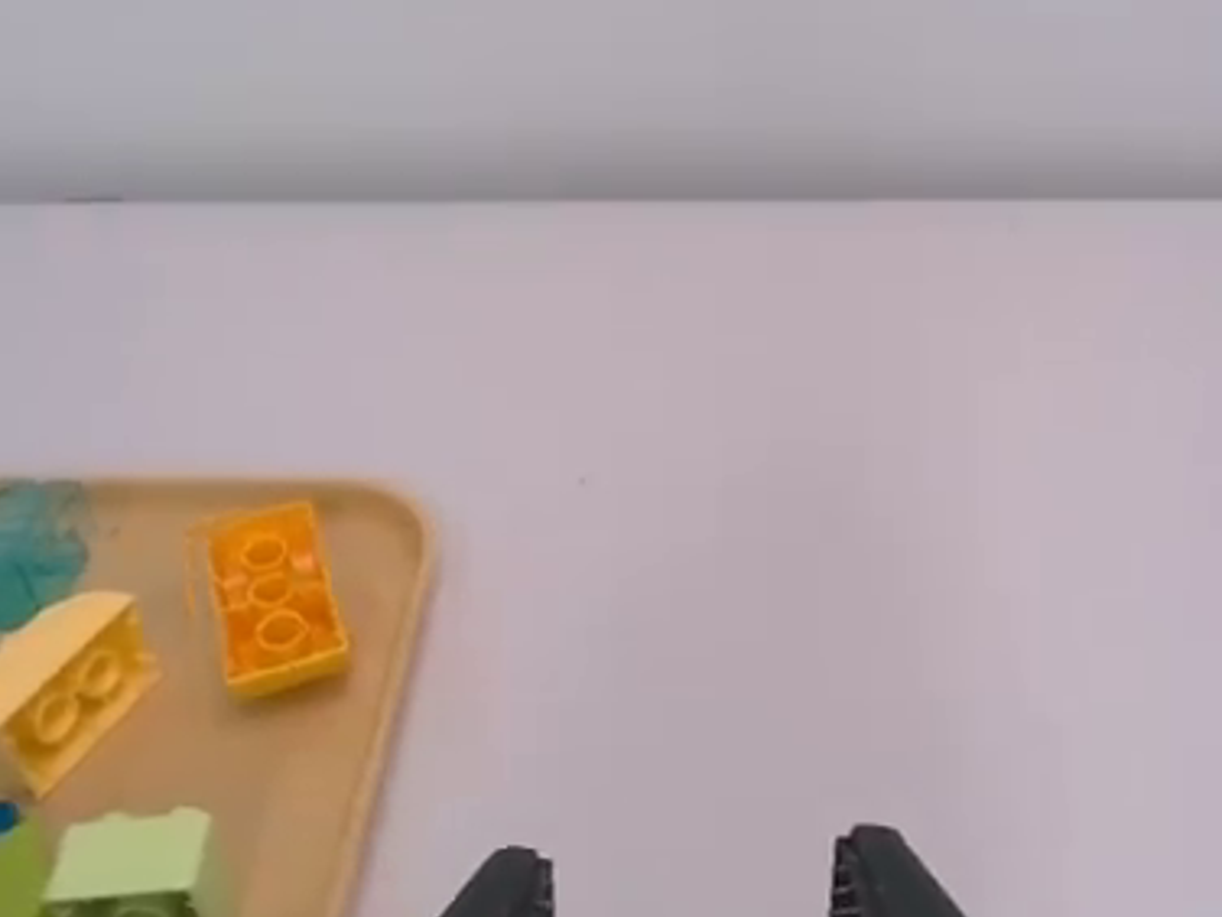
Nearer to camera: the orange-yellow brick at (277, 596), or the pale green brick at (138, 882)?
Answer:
the pale green brick
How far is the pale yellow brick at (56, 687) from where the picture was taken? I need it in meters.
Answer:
0.324 m
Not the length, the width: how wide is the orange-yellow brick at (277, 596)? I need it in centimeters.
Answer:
3.2 cm
